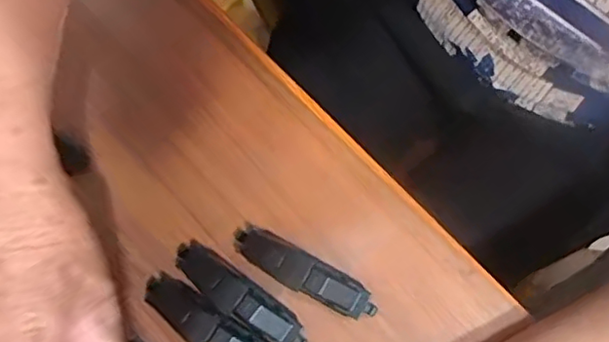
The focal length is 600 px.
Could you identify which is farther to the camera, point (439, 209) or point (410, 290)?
point (439, 209)

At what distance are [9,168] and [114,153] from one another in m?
0.109

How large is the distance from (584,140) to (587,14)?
12.9 centimetres

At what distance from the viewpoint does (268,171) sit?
34.6cm

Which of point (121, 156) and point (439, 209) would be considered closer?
point (121, 156)

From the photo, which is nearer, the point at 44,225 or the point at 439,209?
the point at 44,225

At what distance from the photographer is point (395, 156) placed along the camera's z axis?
0.437 m

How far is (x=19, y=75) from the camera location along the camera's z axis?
0.252m

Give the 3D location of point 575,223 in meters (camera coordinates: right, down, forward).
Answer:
(0.212, 0.041, 0.438)

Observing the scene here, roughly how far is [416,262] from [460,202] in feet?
0.374

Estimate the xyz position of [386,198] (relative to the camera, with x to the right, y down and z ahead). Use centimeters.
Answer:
(4.7, 1.5, 33.1)

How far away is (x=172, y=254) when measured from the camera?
345 mm

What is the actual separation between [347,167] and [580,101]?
0.167 metres

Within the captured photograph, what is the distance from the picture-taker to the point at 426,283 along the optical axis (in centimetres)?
31.5

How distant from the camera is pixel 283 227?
0.336 meters

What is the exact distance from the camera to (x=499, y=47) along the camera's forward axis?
0.369 metres

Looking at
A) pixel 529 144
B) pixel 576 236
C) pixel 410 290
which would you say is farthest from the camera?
pixel 576 236

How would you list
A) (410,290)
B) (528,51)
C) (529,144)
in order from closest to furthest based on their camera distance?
1. (410,290)
2. (528,51)
3. (529,144)

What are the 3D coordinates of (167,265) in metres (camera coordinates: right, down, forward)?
(-0.072, 0.052, 0.344)

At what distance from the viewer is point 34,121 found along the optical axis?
0.836 feet

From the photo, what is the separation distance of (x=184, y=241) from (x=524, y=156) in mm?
235

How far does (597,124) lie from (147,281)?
303 millimetres

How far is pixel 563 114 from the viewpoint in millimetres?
392
